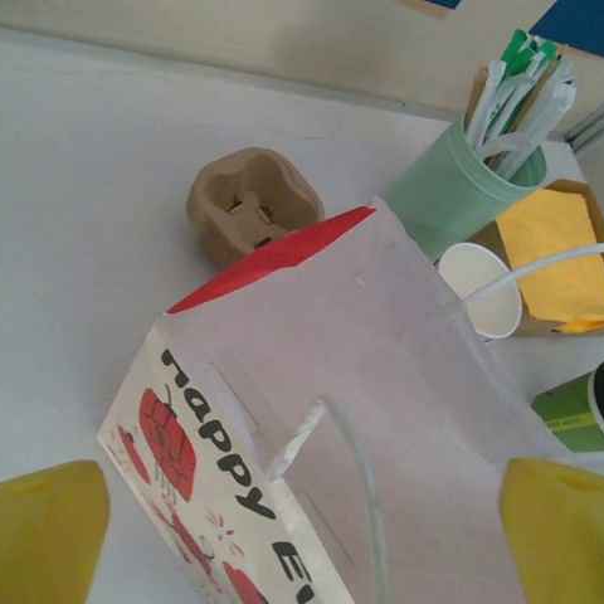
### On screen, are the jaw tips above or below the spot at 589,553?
above

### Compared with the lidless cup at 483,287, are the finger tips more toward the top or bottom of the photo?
bottom

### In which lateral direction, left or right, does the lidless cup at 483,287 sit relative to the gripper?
right

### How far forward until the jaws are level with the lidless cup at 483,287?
307 millimeters

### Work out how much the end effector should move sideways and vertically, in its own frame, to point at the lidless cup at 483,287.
153 millimeters to the right, then 96 millimeters down

